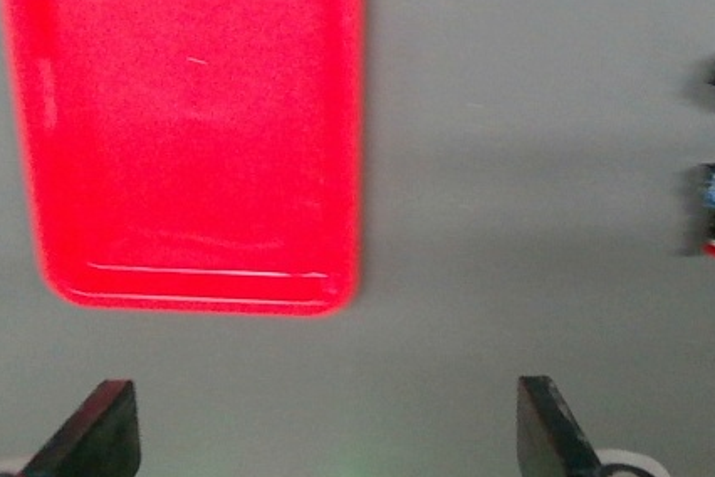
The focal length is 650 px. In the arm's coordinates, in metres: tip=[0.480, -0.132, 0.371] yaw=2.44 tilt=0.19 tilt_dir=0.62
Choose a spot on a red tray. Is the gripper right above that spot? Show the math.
Red tray: at (185, 26)
Going straight down, the gripper lands at: (380, 124)
Gap right in the picture ≈ -0.151 m
Gap up in the picture ≈ 0.082 m
Picture right, in the arm's axes = (cos(yaw), sin(yaw)) = (cos(2.44), sin(2.44)) = (-0.764, 0.645)
Picture up, in the arm's axes = (-sin(yaw), cos(yaw)) = (-0.645, -0.764)
Move = gap right × picture right + gap up × picture up = -0.151 × (-0.764, 0.645) + 0.082 × (-0.645, -0.764) = (0.062, -0.160) m
New position = tip + move = (0.480, -0.132) + (0.062, -0.160) = (0.542, -0.292) m
Distance to move = √(0.062² + (-0.160)²) = 0.172 m
Lined up (within 0.02 m)? 0.172 ≥ 0.02, so no
